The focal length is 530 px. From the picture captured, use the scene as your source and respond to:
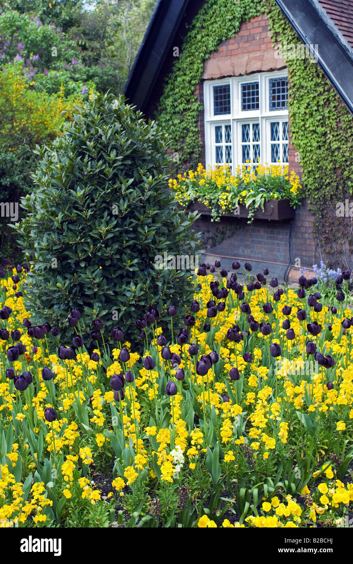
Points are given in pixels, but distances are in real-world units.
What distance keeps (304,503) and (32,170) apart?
8.57 meters

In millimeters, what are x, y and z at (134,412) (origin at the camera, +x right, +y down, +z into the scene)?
(-269, 836, 3414)

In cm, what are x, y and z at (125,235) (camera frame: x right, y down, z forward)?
(-48, -44, 498)

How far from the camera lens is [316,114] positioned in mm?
8633

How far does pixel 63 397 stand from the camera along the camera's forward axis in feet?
13.3

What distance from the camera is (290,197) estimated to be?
9.19 metres

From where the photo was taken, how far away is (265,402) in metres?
3.50

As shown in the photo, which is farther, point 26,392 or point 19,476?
point 26,392

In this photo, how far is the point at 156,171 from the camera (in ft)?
17.5

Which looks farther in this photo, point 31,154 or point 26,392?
point 31,154

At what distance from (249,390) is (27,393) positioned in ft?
5.60

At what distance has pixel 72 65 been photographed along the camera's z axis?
20.4m

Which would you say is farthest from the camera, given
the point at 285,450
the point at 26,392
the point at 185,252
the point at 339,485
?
the point at 185,252

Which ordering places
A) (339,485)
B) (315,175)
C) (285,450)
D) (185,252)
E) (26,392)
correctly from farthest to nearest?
(315,175) > (185,252) > (26,392) > (285,450) > (339,485)

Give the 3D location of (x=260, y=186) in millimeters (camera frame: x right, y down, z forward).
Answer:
(1481, -1688, 9375)

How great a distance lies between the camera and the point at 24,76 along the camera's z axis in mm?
13133

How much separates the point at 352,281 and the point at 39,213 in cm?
493

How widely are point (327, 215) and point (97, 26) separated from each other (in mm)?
20390

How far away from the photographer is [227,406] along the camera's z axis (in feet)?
11.3

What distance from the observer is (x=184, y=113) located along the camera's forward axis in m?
11.2

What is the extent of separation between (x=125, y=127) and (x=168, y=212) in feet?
3.08

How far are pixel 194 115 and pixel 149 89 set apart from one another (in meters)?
1.30

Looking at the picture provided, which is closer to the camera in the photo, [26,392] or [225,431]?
[225,431]
